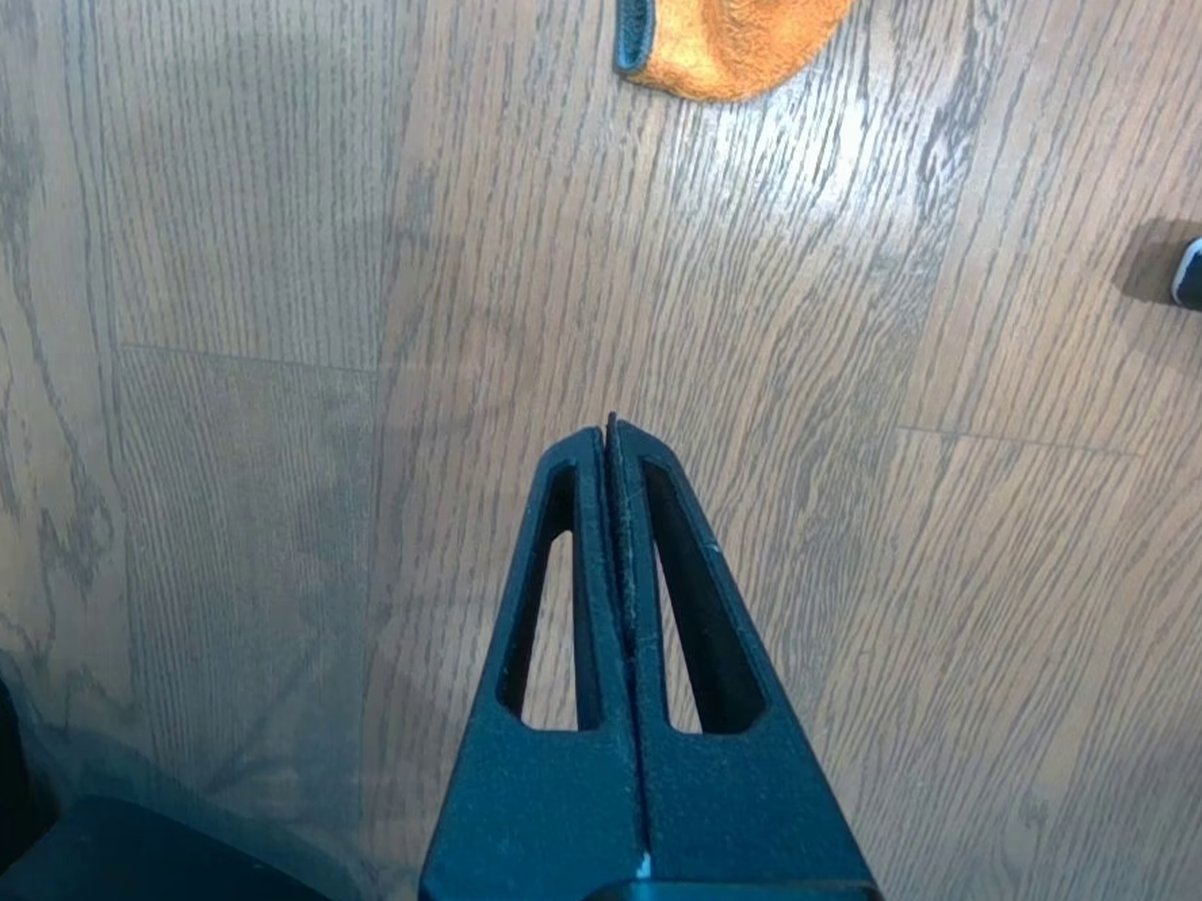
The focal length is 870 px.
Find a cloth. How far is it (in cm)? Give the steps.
Pixel: (703, 48)
Opposite edges: (616, 49), (819, 49)
Apparent span = 819 - 616 = 203 px
Real span ≈ 8.3 cm
Distance = focal length · real span / apparent span = 870 · 8.3 / 203 = 35.6 cm
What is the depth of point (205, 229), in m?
0.399
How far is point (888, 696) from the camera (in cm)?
49.0
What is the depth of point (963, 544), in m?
0.455
